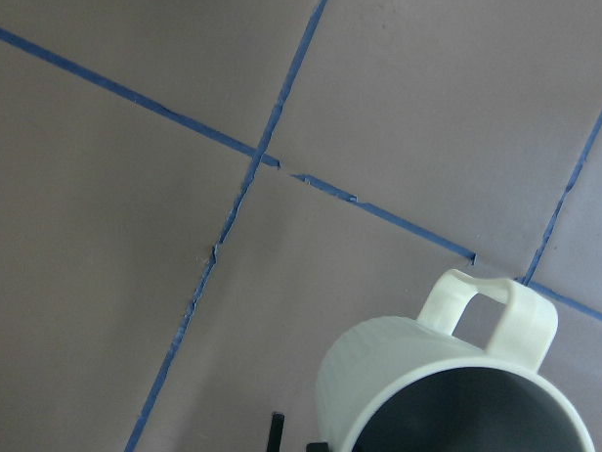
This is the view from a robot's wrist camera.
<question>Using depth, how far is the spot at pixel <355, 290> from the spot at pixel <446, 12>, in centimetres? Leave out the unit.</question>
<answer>33.8</answer>
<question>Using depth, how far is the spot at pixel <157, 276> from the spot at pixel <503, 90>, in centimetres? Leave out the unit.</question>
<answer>46.1</answer>
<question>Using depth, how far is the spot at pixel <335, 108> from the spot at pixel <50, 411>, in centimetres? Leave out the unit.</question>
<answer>44.2</answer>
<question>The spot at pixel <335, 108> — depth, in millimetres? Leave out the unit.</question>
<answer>504</answer>
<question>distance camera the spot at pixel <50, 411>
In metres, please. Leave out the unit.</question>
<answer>0.471</answer>
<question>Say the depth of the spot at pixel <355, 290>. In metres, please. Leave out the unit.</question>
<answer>0.542</answer>
